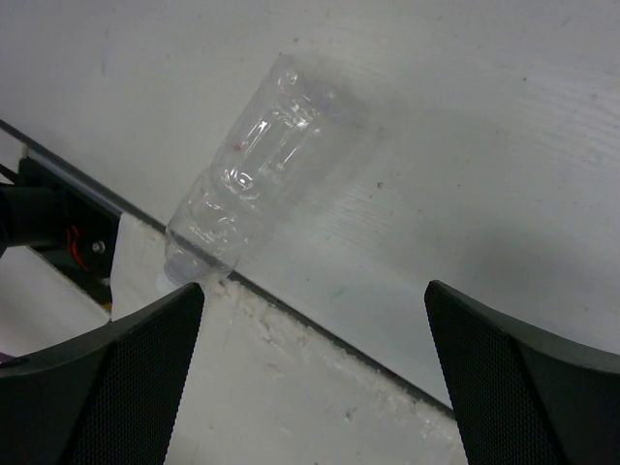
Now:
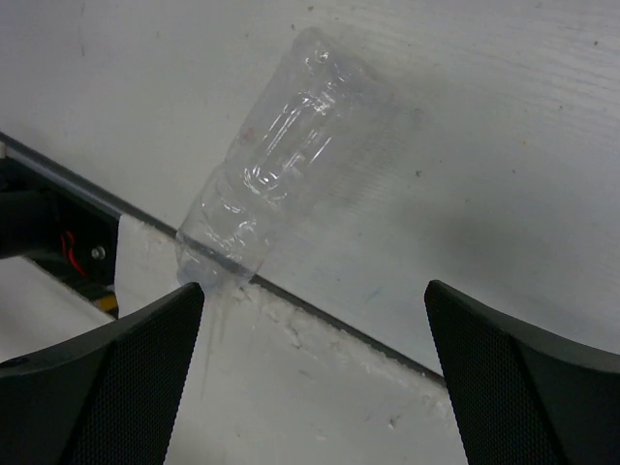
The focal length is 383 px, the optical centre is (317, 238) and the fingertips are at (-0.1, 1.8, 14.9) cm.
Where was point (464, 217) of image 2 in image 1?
[417, 226]
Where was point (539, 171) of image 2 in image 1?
[480, 187]
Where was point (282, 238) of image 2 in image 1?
[258, 237]
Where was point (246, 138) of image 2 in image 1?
[234, 147]
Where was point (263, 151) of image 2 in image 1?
[241, 156]
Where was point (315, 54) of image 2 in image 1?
[286, 77]
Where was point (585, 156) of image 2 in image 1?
[518, 175]
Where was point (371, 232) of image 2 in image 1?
[337, 236]
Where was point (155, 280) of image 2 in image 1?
[147, 274]
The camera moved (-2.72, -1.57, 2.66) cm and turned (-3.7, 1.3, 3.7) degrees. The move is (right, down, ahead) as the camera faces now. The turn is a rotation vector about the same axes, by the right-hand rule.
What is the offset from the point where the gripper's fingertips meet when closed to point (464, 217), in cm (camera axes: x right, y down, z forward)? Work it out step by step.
In image 1: (417, 226)
Lens distortion: small
Without the rotation = (417, 226) rotated by (3.7, -1.3, -3.7) degrees = (406, 195)
Shift in x = 406 - 464 = -58 px
Pixels from centre = 406 - 317 = 89 px
Depth = (focal length * move right - pixels from centre * move ahead) / shift = (383 * (-2.72) - 89 * 2.66) / (-58) = (-1041.76 - 236.74) / (-58) = -1278.5 / (-58) = 22.0 cm
Right of the camera = (x - centre x) * depth / focal length = (464 - 317) * 22.0 / 383 = 8.4 cm
Down from the camera = (y - centre y) * depth / focal length = (217 - 238) * 22.0 / 383 = -1.2 cm
Offset = (right, down, depth) - fingertips = (8.4, -1.2, 22.0) - (-0.1, 1.8, 14.9) = (8.5, -3.0, 7.1) cm
Between the fingers? no
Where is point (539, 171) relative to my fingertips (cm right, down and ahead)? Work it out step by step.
In image 1: (480, 187)
Lens distortion: small
Without the rotation = (480, 187) rotated by (3.7, -1.3, -3.7) degrees = (467, 152)
Shift in x = 467 - 539 = -72 px
Pixels from centre = 467 - 317 = 150 px
Depth = (focal length * move right - pixels from centre * move ahead) / shift = (383 * (-2.72) - 150 * 2.66) / (-72) = (-1041.76 - 399) / (-72) = -1440.76 / (-72) = 20.0 cm
Right of the camera = (x - centre x) * depth / focal length = (539 - 317) * 20.0 / 383 = 11.6 cm
Down from the camera = (y - centre y) * depth / focal length = (171 - 238) * 20.0 / 383 = -3.5 cm
Offset = (right, down, depth) - fingertips = (11.6, -3.5, 20.0) - (-0.1, 1.8, 14.9) = (11.7, -5.3, 5.1) cm
Between the fingers? no
